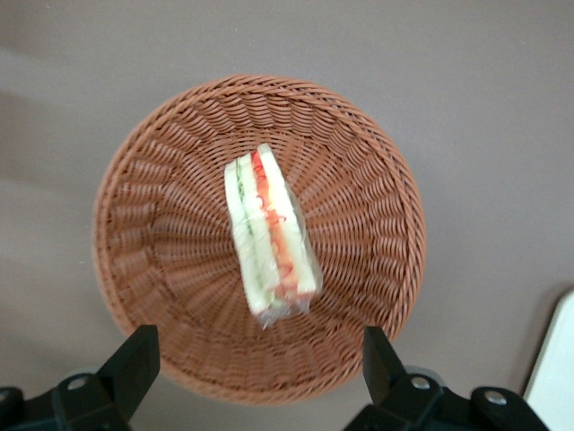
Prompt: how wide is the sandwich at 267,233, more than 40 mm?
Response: Yes.

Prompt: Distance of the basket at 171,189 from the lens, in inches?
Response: Roughly 13.5 in.

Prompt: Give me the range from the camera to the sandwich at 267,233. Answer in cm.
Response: Roughly 25.4 cm.

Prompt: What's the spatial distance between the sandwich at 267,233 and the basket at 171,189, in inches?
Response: Roughly 5.5 in.

